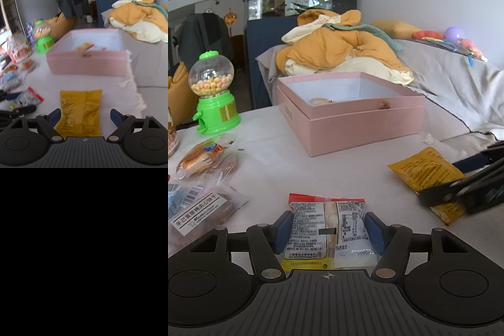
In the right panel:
- dist the pink box near [366, 129] to pixel [276, 271]? Use centimetres. Number only.
= 22.5
- In terms of distance to the camera, which is greater: the tabletop near [340, 176] or the white snack pack near [329, 230]?
= tabletop
- Farther one, the pink box near [366, 129] or pixel [187, 231]?
= pink box near [366, 129]
- Roughly how far is the tabletop near [340, 176] from the white snack pack near [329, 230] in the actual scene? Use centimetres. Number only.
= 9.0
- Taking depth into account, what's the distance between pixel [394, 190] and pixel [217, 143]? Use centimetres. Number only.
= 21.3
- Estimate the distance from the camera to pixel [217, 143]. Use centimetres. Number only.
= 20.2
- For pixel [420, 162] and pixel [332, 227], how much farther from the camera is the first? Use centimetres. Number only.
= 6.7
